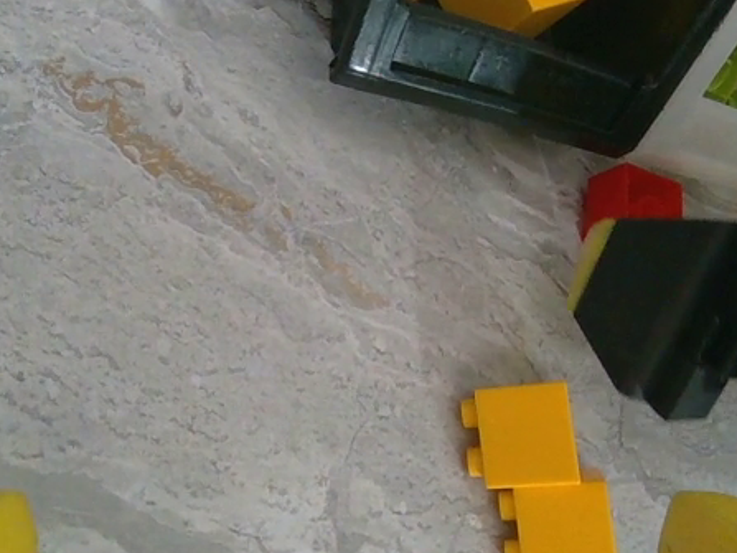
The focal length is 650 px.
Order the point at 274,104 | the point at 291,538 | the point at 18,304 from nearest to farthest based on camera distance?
the point at 18,304
the point at 291,538
the point at 274,104

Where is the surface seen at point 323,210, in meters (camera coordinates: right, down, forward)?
(-0.015, -0.022, 0.213)

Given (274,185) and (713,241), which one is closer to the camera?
(713,241)

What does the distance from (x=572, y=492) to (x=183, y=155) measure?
6.29 inches

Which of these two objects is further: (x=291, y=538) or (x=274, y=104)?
(x=274, y=104)

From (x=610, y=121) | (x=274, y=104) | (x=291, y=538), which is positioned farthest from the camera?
(x=610, y=121)

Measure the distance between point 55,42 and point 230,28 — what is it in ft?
0.179

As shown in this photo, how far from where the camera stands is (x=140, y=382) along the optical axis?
17.6 centimetres

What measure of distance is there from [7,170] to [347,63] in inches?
3.92

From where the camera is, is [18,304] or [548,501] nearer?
[18,304]

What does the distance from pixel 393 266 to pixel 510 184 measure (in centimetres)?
6.5

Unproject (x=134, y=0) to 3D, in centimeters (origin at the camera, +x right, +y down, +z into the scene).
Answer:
(-7.3, -8.5, 19.7)

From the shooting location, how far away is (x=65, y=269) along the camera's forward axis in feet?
0.566

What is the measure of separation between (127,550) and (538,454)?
123mm

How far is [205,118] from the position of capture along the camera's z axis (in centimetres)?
20.0

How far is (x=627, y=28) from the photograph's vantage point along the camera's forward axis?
230mm

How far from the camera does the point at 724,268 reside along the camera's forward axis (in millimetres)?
183

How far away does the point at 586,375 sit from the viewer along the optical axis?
9.89 inches

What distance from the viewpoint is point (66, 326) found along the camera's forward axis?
17.0cm

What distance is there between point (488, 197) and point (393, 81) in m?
0.069

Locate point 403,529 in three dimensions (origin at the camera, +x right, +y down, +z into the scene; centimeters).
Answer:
(1.1, 8.0, 20.4)

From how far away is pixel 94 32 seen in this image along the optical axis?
18.9 centimetres

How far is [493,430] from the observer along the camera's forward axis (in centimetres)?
20.8
